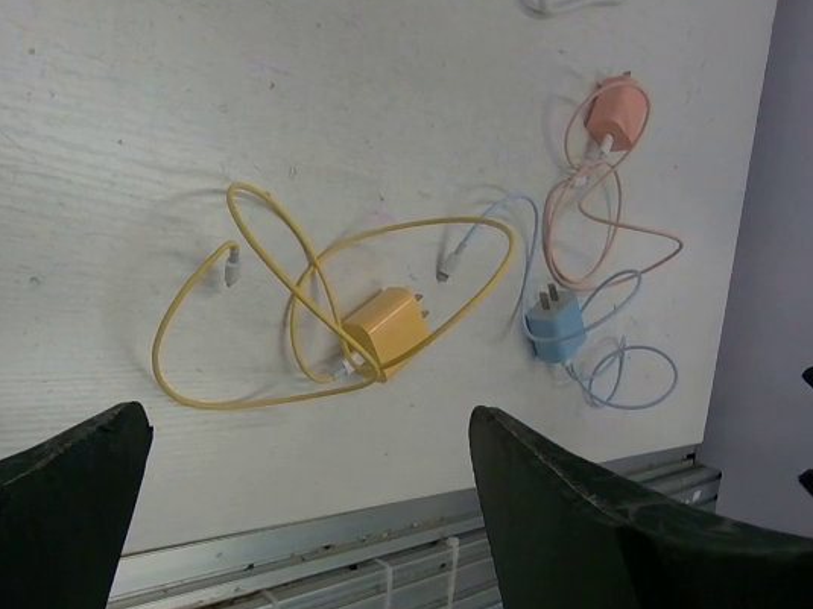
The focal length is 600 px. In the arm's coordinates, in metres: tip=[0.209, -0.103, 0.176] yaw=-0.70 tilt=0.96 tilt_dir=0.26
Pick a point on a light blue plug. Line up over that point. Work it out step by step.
Light blue plug: at (553, 319)
Spot straight below the gripper: (94, 348)
Error right in the picture ≈ 0.335 m
Error up in the picture ≈ -0.005 m, ignoring height (the point only appears above the landing spot because of the viewpoint)
Picture right, in the arm's axes = (cos(yaw), sin(yaw)) = (cos(-0.70), sin(-0.70)) = (0.765, -0.644)
Picture up, in the arm's axes = (-sin(yaw), cos(yaw)) = (0.644, 0.765)
Move = error right × picture right + error up × picture up = 0.335 × (0.765, -0.644) + (-0.005) × (0.644, 0.765) = (0.253, -0.220) m
Goal = tip + move = (0.209, -0.103) + (0.253, -0.220) = (0.462, -0.323) m
Length of the move = √(0.253² + (-0.220)²) = 0.335 m
Lined up before the move (within 0.02 m)? 0.335 ≥ 0.02, so no
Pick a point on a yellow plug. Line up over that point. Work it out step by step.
Yellow plug: at (388, 324)
Spot straight below the gripper: (94, 348)
Error right in the picture ≈ 0.160 m
Error up in the picture ≈ 0.003 m
Picture right, in the arm's axes = (cos(yaw), sin(yaw)) = (cos(-0.70), sin(-0.70)) = (0.765, -0.644)
Picture up, in the arm's axes = (-sin(yaw), cos(yaw)) = (0.644, 0.765)
Move = error right × picture right + error up × picture up = 0.160 × (0.765, -0.644) + 0.003 × (0.644, 0.765) = (0.124, -0.101) m
Goal = tip + move = (0.209, -0.103) + (0.124, -0.101) = (0.333, -0.204) m
Length of the move = √(0.124² + (-0.101)²) = 0.160 m
Lined up before the move (within 0.02 m)? 0.160 ≥ 0.02, so no
